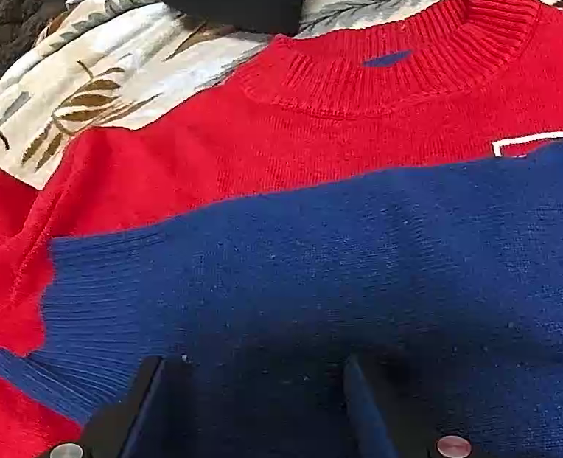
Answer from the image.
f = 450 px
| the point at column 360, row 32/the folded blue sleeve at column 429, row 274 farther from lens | The point at column 360, row 32. |
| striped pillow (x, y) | No striped pillow in this image. |
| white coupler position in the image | Not in view. |
